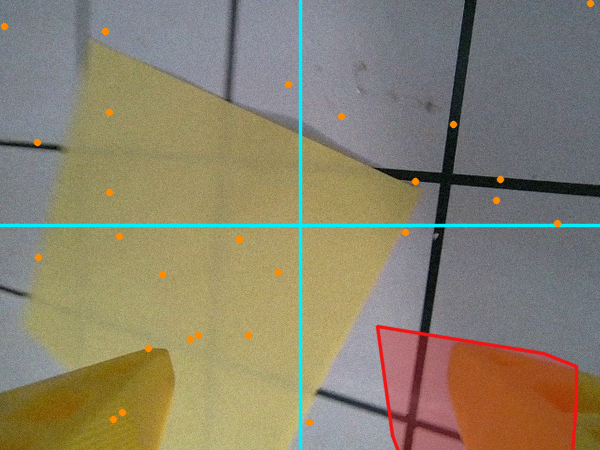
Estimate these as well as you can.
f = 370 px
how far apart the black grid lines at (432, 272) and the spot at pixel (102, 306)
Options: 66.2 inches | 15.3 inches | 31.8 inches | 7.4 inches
7.4 inches
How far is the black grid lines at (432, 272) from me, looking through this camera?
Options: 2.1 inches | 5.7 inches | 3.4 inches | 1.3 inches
5.7 inches
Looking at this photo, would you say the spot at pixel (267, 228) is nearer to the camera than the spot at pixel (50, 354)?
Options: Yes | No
Yes
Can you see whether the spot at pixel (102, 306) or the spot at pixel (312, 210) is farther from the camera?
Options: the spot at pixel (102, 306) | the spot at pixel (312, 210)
the spot at pixel (102, 306)
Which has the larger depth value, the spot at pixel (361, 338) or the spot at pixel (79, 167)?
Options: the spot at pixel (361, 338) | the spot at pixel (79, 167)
the spot at pixel (79, 167)
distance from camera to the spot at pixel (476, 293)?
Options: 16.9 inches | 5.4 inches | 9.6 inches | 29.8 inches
5.4 inches
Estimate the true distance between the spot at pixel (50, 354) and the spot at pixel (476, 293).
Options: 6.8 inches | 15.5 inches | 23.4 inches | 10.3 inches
10.3 inches
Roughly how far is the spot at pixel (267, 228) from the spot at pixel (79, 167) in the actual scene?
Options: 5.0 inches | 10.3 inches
5.0 inches
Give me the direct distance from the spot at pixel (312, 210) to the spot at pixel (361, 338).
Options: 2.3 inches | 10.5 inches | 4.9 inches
2.3 inches
